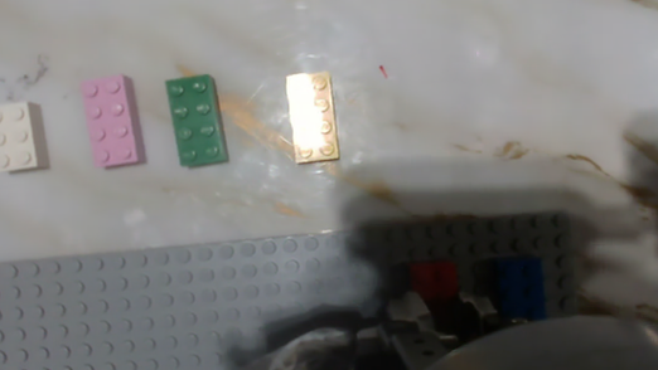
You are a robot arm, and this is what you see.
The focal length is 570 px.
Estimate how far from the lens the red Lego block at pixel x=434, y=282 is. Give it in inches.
8.0 in
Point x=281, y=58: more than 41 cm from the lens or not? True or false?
false
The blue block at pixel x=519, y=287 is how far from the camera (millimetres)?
209 mm
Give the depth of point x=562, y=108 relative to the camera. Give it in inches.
8.6 in
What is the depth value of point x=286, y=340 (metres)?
0.220 m
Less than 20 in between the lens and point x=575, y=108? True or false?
true
